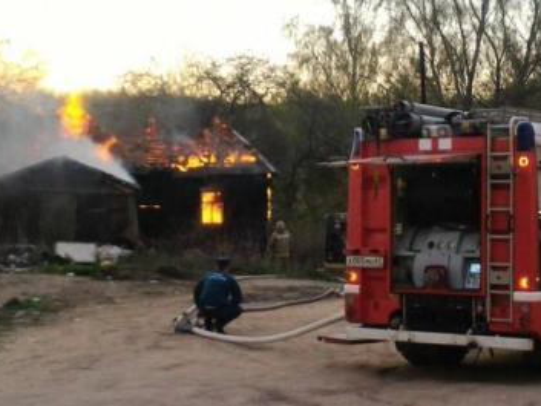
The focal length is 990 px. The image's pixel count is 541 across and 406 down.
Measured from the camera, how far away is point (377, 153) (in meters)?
11.2

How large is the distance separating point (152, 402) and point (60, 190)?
21.9 m

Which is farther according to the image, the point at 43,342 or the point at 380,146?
the point at 43,342

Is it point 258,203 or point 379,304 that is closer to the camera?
point 379,304

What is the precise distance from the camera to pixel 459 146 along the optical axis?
10581mm

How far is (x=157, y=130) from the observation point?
36.5 metres

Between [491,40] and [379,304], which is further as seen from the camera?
[491,40]

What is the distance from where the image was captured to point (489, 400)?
964 centimetres

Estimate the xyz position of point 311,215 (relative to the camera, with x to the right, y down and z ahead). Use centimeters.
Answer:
(149, 44, 3579)

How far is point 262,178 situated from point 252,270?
8.64 meters

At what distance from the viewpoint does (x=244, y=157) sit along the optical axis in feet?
116

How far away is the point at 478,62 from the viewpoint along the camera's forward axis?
120 ft

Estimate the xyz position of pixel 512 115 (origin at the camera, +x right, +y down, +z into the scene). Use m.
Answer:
(2.61, -0.94, 10.69)

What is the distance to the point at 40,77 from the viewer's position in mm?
33147

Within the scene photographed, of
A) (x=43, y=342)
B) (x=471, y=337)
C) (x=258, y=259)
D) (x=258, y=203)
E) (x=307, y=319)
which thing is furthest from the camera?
(x=258, y=203)

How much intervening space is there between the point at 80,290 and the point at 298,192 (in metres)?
19.6

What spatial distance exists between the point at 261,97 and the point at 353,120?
457cm

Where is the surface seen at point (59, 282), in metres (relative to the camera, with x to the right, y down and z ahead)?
(-4.37, 1.65, 20.61)

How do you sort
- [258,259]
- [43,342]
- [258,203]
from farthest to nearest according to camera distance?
[258,203] > [258,259] > [43,342]

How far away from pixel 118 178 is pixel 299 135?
31.5 feet

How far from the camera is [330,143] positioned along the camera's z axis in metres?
38.8

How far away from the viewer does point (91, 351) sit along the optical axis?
13.0 metres

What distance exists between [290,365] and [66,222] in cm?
1967
